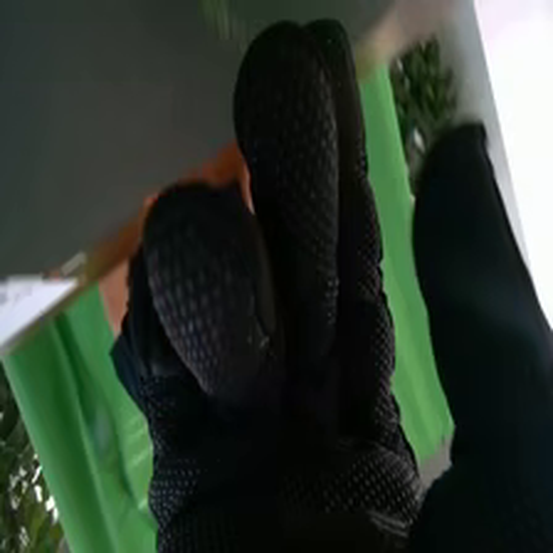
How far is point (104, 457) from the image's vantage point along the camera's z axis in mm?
1312

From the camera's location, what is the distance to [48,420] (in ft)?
3.884

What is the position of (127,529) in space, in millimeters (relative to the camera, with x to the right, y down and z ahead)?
(-724, 683, 1316)

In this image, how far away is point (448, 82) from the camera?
91.13 inches

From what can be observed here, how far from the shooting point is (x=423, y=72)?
2.384m

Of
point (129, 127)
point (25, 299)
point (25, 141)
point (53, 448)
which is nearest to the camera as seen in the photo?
point (25, 141)

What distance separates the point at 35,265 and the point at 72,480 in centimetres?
128.9

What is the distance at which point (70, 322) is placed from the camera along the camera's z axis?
1.319m

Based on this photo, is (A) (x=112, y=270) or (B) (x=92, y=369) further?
(B) (x=92, y=369)

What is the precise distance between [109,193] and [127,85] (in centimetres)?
10.3

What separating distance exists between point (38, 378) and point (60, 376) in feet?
0.267

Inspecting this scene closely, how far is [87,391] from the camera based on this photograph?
1.319m

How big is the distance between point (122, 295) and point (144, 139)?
1.408 feet

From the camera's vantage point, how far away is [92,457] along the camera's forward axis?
4.267 ft

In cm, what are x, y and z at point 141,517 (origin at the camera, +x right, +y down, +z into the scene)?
(-66.2, 65.8, 133.3)

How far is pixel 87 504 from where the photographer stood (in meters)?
1.256

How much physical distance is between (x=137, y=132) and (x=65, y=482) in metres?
1.410

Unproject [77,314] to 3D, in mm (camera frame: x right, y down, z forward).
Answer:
(-968, 108, 1328)

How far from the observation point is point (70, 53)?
131 millimetres

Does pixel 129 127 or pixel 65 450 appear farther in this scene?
pixel 65 450

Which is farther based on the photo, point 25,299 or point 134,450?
point 134,450

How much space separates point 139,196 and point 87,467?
135.0cm

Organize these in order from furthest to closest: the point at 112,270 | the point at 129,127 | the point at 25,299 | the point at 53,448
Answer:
the point at 53,448 → the point at 112,270 → the point at 25,299 → the point at 129,127
